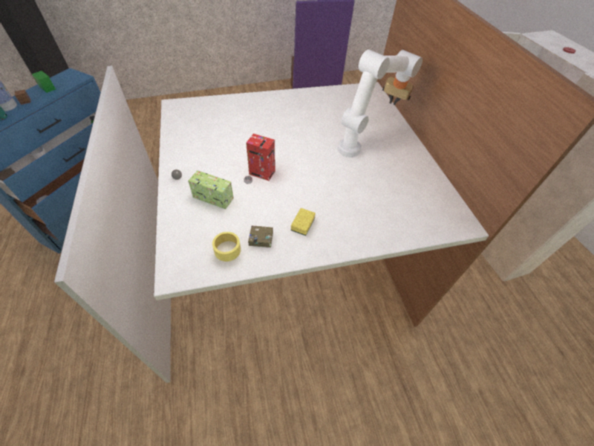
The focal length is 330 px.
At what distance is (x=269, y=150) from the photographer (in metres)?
1.240

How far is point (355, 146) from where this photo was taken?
1.449 m

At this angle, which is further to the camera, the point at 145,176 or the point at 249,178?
the point at 145,176

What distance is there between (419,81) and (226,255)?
3.822 ft

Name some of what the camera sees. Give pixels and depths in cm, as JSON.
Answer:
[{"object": "sponge", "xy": [303, 221], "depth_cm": 118.8}, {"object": "box", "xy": [260, 156], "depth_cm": 126.6}]

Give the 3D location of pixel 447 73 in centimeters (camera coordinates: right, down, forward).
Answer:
(59.9, -59.6, 131.2)

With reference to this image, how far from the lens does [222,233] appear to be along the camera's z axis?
1.120 metres

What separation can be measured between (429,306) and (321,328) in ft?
1.955

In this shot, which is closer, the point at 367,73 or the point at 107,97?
the point at 367,73

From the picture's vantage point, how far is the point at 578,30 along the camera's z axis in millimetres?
2070

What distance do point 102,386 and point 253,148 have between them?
4.663ft

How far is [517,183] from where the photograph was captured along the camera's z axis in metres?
1.068

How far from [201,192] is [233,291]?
36.84 inches

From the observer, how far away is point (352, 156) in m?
1.459

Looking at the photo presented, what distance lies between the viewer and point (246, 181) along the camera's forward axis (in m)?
1.326

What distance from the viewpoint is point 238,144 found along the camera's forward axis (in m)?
1.492

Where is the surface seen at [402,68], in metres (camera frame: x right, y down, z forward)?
(0.411, -0.602, 1.288)

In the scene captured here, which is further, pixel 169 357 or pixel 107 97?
pixel 169 357
